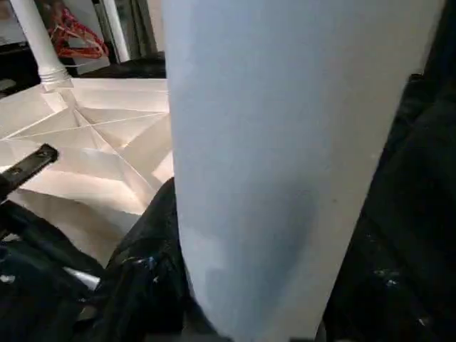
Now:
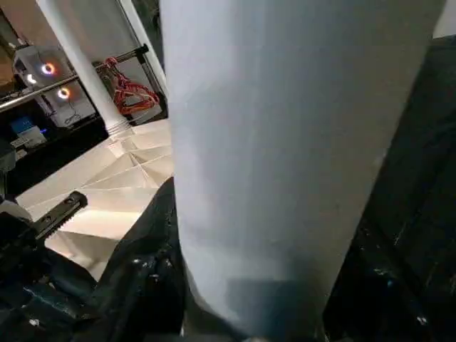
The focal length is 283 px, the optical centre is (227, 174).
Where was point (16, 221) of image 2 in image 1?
out of view
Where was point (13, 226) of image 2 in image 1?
out of view
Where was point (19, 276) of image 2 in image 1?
out of view
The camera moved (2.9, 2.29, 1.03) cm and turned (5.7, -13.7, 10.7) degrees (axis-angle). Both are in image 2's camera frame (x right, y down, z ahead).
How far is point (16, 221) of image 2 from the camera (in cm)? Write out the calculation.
Match in image 1: out of view, so can't triangulate
Estimated depth ≈ 20.5 cm
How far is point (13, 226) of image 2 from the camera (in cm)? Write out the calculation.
Match in image 1: out of view, so can't triangulate
Estimated depth ≈ 20.2 cm
